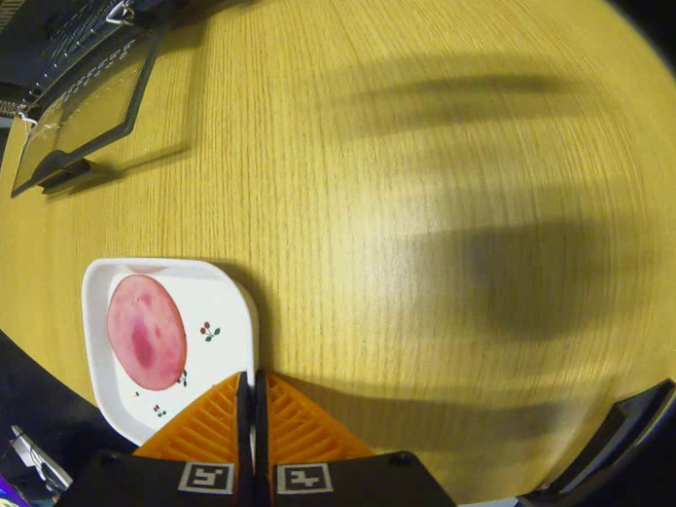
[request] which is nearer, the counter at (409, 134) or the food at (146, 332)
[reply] The counter.
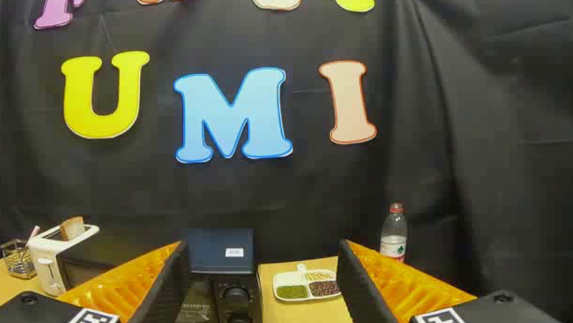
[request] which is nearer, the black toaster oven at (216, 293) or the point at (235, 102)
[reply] The black toaster oven at (216, 293).
